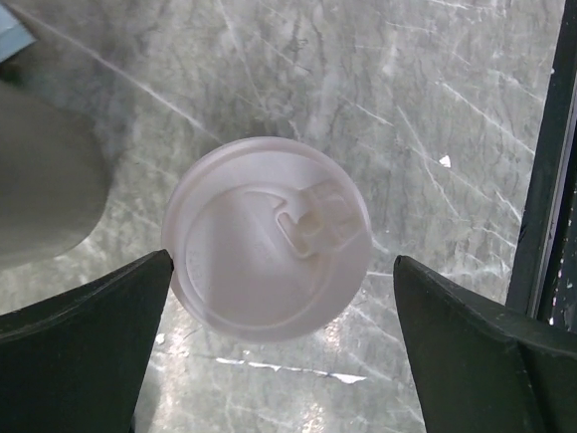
> Is point (190, 307) farther from the camera than point (189, 327), or is it the other way around?
point (189, 327)
> What's the as-the-crow-flies distance from point (189, 327) to point (83, 314)?
~19.4 cm
> is the camera less than 6 cm away from point (83, 314)
no
> Checking: how far is point (451, 227) from my camera right now?
~29.3 cm
> Need depth of point (557, 121) from the camera.
~30.0 cm
> Estimate how far from the lens point (43, 126) is.
~19.5 cm
